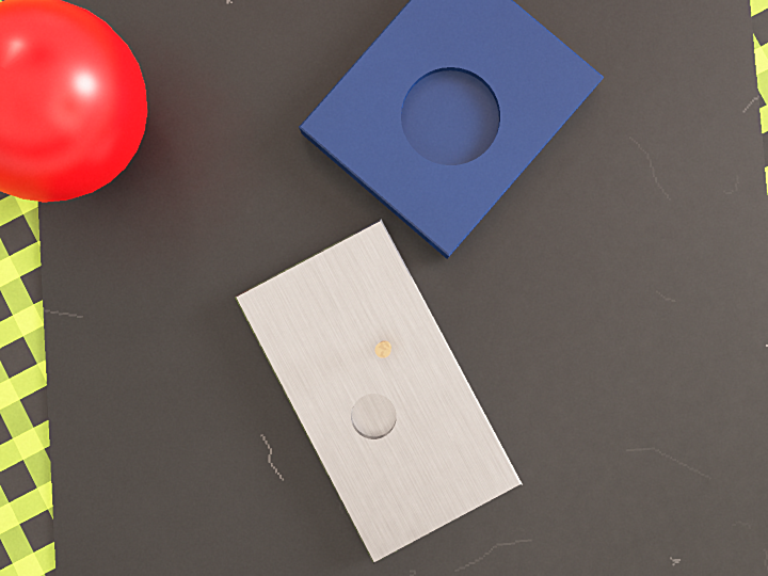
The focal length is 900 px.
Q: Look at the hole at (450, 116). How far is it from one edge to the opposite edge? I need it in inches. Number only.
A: 1.2
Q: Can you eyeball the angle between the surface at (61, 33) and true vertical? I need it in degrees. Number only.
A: 53
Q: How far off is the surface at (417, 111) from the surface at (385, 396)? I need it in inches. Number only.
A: 3.4
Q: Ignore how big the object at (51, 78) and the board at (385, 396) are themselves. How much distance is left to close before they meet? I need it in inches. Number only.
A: 1.9
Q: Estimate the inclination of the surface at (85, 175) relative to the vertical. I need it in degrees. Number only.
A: 15
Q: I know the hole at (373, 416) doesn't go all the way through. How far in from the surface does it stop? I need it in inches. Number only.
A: 0.3
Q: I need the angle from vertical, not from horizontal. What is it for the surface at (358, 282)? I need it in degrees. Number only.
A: 90
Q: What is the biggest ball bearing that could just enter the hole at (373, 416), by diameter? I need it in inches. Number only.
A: 0.5
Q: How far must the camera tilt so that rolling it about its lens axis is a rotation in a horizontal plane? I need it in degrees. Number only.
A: 3
